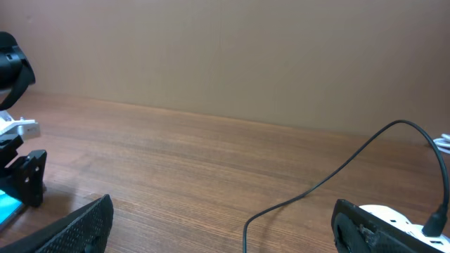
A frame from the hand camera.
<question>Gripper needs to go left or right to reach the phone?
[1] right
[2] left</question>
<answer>[2] left</answer>
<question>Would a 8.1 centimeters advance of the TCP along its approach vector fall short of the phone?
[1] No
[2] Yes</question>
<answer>[2] Yes</answer>
